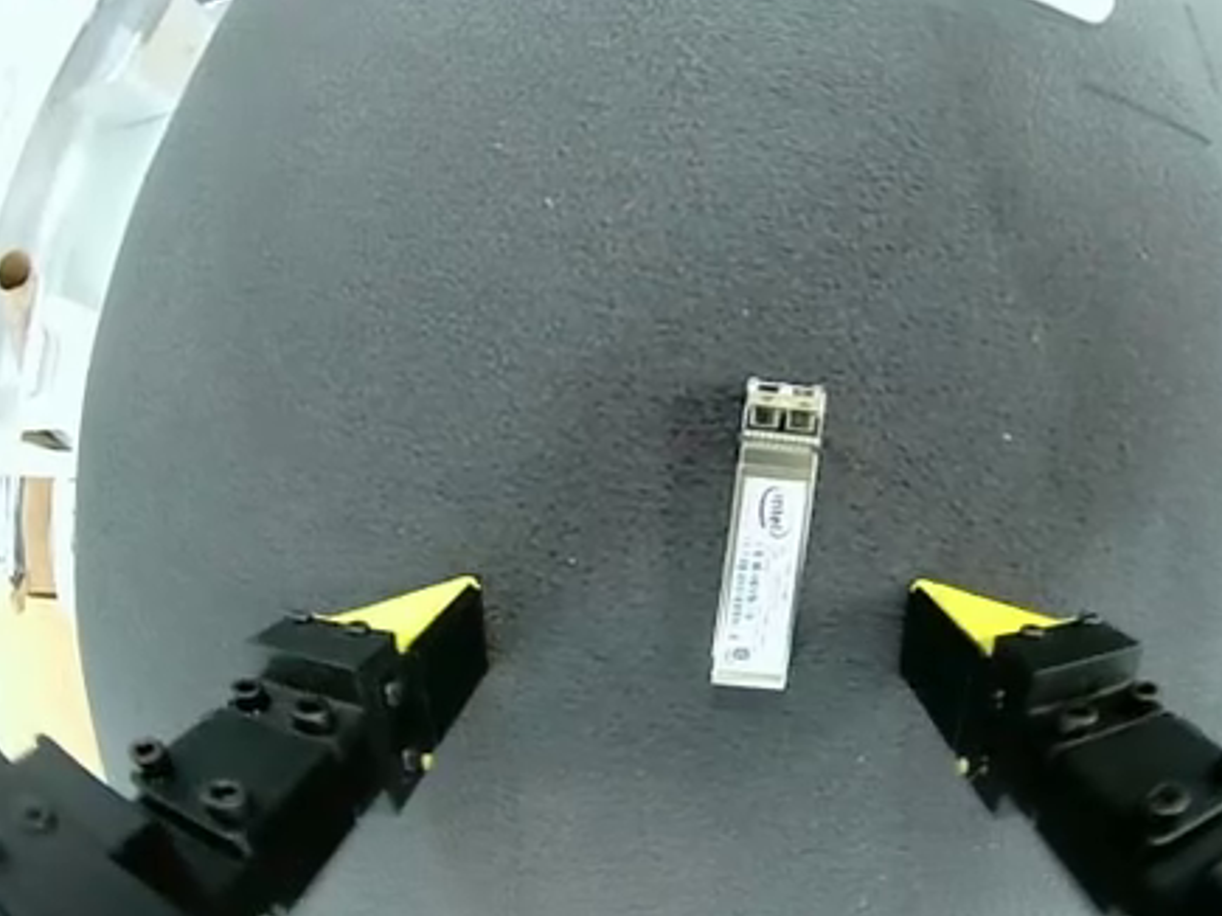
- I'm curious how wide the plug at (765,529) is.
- 1.4 centimeters.
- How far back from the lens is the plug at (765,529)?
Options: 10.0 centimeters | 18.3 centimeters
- 10.0 centimeters
